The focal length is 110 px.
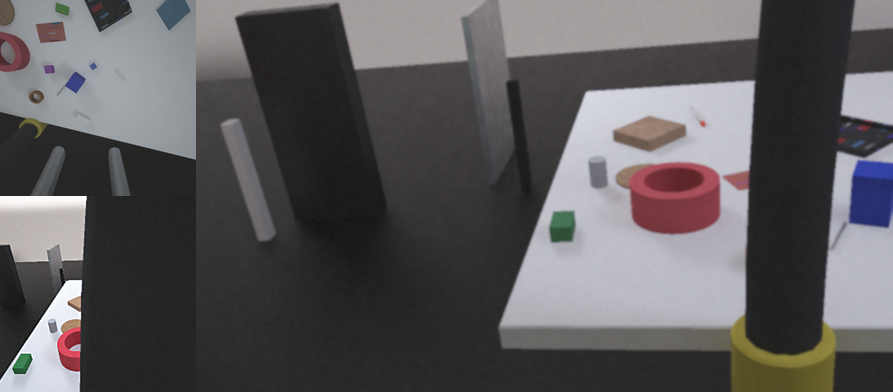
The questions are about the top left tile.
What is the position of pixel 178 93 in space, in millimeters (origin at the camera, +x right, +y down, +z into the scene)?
(326, -18, 448)

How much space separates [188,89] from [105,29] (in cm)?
39.4

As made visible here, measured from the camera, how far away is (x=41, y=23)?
0.35 meters

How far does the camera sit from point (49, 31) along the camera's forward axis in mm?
361

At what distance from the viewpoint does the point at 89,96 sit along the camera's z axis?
44.3 cm

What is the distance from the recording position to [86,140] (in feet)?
5.47

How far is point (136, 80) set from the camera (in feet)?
1.39

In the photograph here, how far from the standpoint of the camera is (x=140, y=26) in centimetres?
36.3

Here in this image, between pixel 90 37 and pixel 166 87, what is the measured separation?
339mm

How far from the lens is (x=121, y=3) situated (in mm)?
338

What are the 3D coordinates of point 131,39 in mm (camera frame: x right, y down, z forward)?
(114, -197, 376)

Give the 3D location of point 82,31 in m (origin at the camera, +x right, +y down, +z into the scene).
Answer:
(-0.050, -0.216, 0.364)

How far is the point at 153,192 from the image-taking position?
2.13 metres

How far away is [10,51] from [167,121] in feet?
2.18

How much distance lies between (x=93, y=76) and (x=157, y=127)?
365 mm

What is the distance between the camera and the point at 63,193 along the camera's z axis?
2.07 m

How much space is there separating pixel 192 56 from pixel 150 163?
200.1cm

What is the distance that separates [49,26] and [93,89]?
247mm
